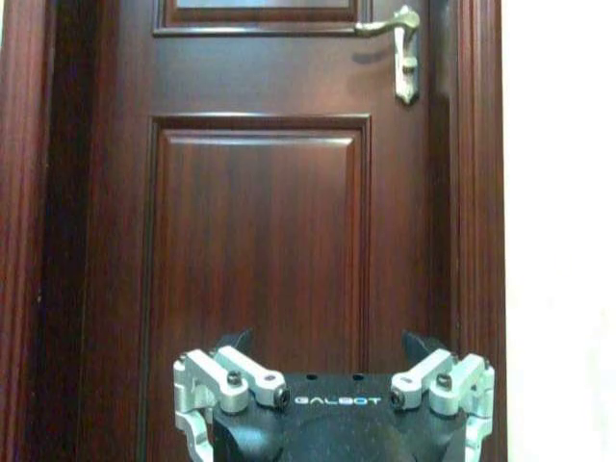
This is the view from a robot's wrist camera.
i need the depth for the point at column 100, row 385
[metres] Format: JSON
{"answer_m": 0.605}

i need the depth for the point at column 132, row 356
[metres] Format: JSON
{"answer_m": 0.608}

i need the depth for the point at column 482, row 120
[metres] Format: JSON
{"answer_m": 0.495}

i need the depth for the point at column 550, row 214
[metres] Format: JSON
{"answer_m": 0.501}

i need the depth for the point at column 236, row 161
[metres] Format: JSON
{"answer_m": 0.626}

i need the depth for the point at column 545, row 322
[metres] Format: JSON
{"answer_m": 0.490}

